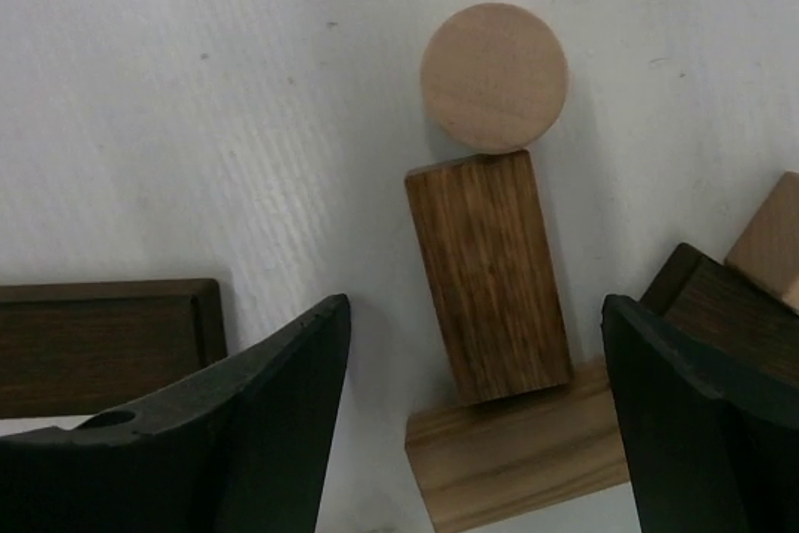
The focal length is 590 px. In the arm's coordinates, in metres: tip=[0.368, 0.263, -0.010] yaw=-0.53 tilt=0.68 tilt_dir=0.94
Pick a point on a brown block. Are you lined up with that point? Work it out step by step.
Brown block: pixel (490, 276)
Where the gripper would land, going straight down: (481, 292)
Offset right in the image ~ 0.001 m
Offset up in the image ~ 0.008 m
Image right, in the arm's axes = (cos(yaw), sin(yaw)) = (cos(-0.53), sin(-0.53)) = (0.863, -0.506)
Image up, in the arm's axes = (-sin(yaw), cos(yaw)) = (0.506, 0.863)
Move = offset right * image right + offset up * image up = 0.001 * (0.863, -0.506) + 0.008 * (0.506, 0.863) = (0.005, 0.006) m
Target = tip + move = (0.368, 0.263) + (0.005, 0.006) = (0.373, 0.269) m
Length of the move = sqrt(0.005**2 + 0.006**2) = 0.008 m
Lined up (within 0.02 m)? 0.008 < 0.02, so yes
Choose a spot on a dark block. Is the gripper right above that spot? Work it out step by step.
Dark block: pixel (774, 332)
Where the gripper would land, going straight down: (481, 292)
Offset right in the image ~ 0.074 m
Offset up in the image ~ -0.010 m
Image right, in the arm's axes = (cos(yaw), sin(yaw)) = (cos(-0.53), sin(-0.53)) = (0.863, -0.506)
Image up, in the arm's axes = (-sin(yaw), cos(yaw)) = (0.506, 0.863)
Move = offset right * image right + offset up * image up = 0.074 * (0.863, -0.506) + (-0.010) * (0.506, 0.863) = (0.059, -0.046) m
Target = tip + move = (0.368, 0.263) + (0.059, -0.046) = (0.427, 0.217) m
Length of the move = sqrt(0.059**2 + (-0.046)**2) = 0.075 m
Lined up (within 0.02 m)? 0.075 >= 0.02, so no
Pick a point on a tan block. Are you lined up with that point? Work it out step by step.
Tan block: pixel (514, 457)
Where the gripper would land, going straight down: (481, 292)
Offset right in the image ~ 0.008 m
Offset up in the image ~ -0.041 m
Image right, in the arm's axes = (cos(yaw), sin(yaw)) = (cos(-0.53), sin(-0.53)) = (0.863, -0.506)
Image up, in the arm's axes = (-sin(yaw), cos(yaw)) = (0.506, 0.863)
Move = offset right * image right + offset up * image up = 0.008 * (0.863, -0.506) + (-0.041) * (0.506, 0.863) = (-0.014, -0.039) m
Target = tip + move = (0.368, 0.263) + (-0.014, -0.039) = (0.354, 0.224) m
Length of the move = sqrt((-0.014)**2 + (-0.039)**2) = 0.041 m
Lined up (within 0.02 m)? 0.041 >= 0.02, so no
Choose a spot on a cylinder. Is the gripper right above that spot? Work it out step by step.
Cylinder: pixel (493, 75)
Where the gripper would land, going straight down: (481, 292)
Offset right in the image ~ 0.001 m
Offset up in the image ~ 0.052 m
Image right, in the arm's axes = (cos(yaw), sin(yaw)) = (cos(-0.53), sin(-0.53)) = (0.863, -0.506)
Image up, in the arm's axes = (-sin(yaw), cos(yaw)) = (0.506, 0.863)
Move = offset right * image right + offset up * image up = 0.001 * (0.863, -0.506) + 0.052 * (0.506, 0.863) = (0.027, 0.044) m
Target = tip + move = (0.368, 0.263) + (0.027, 0.044) = (0.395, 0.307) m
Length of the move = sqrt(0.027**2 + 0.044**2) = 0.052 m
Lined up (within 0.02 m)? 0.052 >= 0.02, so no
